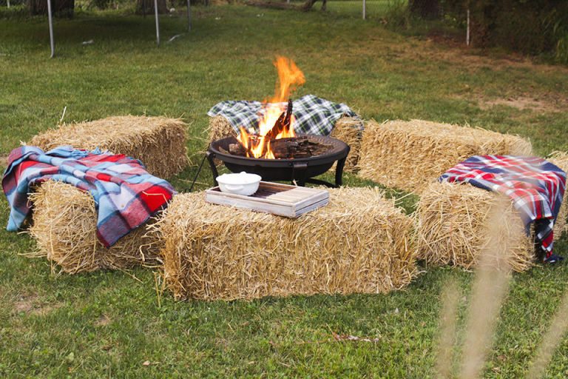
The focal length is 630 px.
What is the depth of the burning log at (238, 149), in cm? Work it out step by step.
Edge pixels: (228, 150), (245, 150)
Physical size ≈ 12.4 cm
Size in the image = 245 - 228 = 17 px
Distance = focal length × physical size / size in the image = 630 × 12.4 / 17 = 459.5 cm
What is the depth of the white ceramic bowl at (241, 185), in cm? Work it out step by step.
Edge pixels: (216, 178), (259, 185)
Physical size ≈ 26.4 cm
Size in the image = √((259 - 216)² + (185 - 178)²) = 44 px
Distance = focal length × physical size / size in the image = 630 × 26.4 / 44 = 378.0 cm
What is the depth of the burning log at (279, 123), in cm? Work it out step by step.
Edge pixels: (292, 99), (267, 138)
Physical size ≈ 34.5 cm
Size in the image = √((292 - 267)² + (138 - 99)²) = 46 px
Distance = focal length × physical size / size in the image = 630 × 34.5 / 46 = 472.5 cm
